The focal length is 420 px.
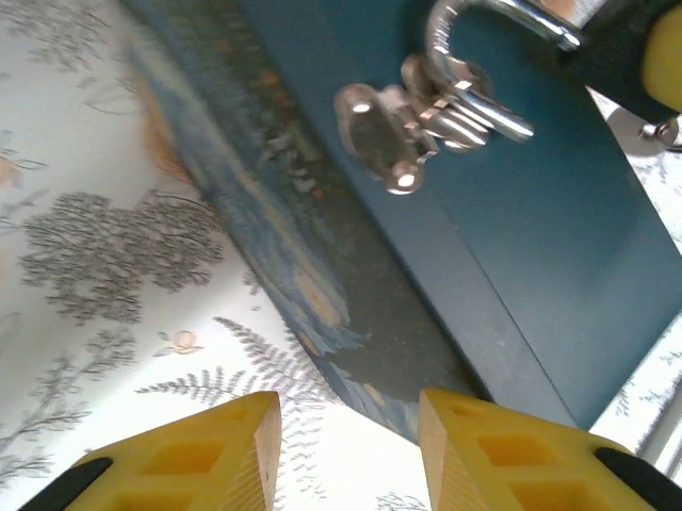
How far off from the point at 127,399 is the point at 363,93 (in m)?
0.162

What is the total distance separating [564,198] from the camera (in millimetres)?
94

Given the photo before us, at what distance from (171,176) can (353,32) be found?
0.135 meters

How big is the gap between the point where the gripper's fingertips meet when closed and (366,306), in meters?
0.024

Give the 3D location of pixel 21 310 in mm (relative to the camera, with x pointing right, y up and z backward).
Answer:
(-129, -22, -164)

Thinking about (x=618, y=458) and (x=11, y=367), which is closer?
(x=618, y=458)

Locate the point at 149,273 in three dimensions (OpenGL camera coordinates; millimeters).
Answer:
(-85, -7, -180)

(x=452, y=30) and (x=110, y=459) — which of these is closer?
(x=110, y=459)

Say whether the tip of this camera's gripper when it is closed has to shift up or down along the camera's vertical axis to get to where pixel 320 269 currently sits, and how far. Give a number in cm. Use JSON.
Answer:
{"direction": "up", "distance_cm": 3.1}

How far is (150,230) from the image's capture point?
18.2 cm

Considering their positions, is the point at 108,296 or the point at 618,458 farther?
the point at 108,296

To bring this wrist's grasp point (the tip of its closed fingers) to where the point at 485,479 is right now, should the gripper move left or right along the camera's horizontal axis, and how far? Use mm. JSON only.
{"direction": "right", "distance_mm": 18}

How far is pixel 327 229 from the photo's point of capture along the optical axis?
9.5 cm

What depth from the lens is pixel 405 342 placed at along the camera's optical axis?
0.316 feet

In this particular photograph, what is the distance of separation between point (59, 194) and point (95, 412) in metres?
0.092

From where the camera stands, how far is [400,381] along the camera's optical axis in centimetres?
11.5

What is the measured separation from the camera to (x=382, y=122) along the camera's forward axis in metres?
0.077

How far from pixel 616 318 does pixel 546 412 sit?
30 millimetres

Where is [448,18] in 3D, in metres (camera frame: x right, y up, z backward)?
(0.020, 0.047, -0.081)

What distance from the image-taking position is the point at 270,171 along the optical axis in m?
0.103

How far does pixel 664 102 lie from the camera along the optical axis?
0.271ft

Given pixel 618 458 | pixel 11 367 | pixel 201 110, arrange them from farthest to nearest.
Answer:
pixel 11 367 > pixel 201 110 > pixel 618 458

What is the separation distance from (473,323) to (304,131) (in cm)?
4.9

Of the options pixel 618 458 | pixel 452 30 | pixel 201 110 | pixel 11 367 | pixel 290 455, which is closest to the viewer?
pixel 618 458

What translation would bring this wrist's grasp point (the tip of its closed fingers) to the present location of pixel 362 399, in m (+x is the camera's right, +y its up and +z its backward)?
(0.005, -0.022, -0.070)

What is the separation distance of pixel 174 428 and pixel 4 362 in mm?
134

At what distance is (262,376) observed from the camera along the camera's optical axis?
7.52 inches
